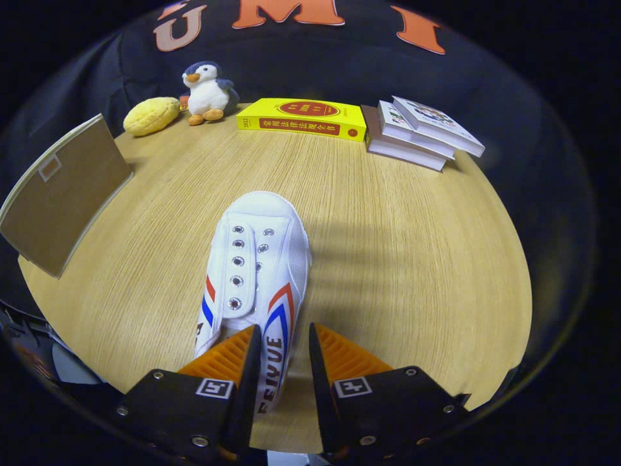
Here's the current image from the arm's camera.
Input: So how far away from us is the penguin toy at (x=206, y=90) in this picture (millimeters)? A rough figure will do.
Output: Around 358 millimeters
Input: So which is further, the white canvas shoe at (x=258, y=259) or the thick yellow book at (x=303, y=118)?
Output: The thick yellow book
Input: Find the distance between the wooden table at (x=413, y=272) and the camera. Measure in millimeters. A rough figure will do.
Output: Around 212 millimeters
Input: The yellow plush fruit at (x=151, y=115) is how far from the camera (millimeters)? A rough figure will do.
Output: Around 355 millimeters
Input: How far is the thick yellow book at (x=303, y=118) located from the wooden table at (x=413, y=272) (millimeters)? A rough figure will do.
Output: Around 356 millimeters
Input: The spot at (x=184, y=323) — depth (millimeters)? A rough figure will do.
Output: Around 157 millimeters
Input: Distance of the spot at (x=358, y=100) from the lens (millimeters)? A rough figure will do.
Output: Around 525 millimeters
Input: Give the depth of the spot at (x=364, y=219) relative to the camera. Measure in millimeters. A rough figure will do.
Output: Around 252 millimeters
